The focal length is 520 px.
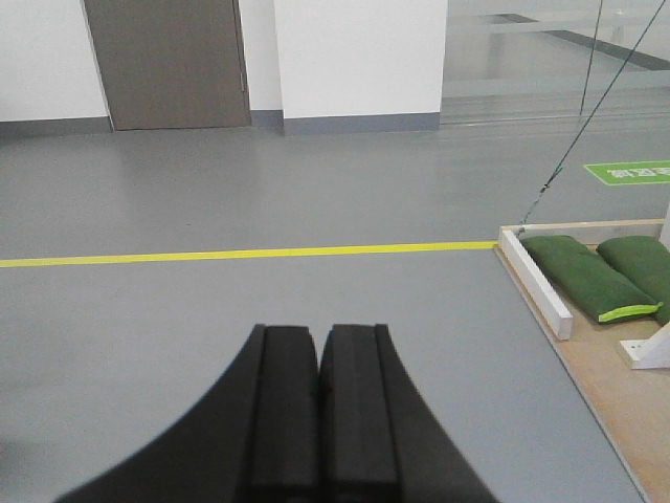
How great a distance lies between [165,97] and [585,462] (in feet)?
9.932

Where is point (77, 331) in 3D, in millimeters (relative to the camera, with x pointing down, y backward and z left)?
(310, -1590, 733)

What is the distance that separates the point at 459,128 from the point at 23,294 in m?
2.392

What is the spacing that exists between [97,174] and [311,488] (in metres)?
2.970

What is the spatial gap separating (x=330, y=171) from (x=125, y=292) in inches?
48.34

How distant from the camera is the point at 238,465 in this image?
0.275ft

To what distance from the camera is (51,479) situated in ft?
3.724

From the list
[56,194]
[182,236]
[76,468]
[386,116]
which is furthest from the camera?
[386,116]

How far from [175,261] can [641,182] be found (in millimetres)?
2019

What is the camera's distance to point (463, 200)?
2231 mm

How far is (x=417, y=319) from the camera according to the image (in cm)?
154.1

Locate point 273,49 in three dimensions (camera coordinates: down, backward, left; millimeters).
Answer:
(-1096, -3171, 279)

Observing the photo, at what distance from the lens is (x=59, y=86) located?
3.304m

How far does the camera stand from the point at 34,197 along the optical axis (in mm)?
2556

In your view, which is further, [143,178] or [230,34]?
[230,34]

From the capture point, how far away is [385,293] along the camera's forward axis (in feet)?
5.449

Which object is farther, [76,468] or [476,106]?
[476,106]

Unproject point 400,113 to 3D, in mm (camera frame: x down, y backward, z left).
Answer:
(-691, -3094, -481)

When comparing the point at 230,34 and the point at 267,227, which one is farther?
the point at 230,34

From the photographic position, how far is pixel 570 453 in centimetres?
111.2

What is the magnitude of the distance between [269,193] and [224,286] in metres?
0.768

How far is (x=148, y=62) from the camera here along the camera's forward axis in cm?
323.0

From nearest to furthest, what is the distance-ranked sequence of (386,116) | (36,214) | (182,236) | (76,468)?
(76,468), (182,236), (36,214), (386,116)
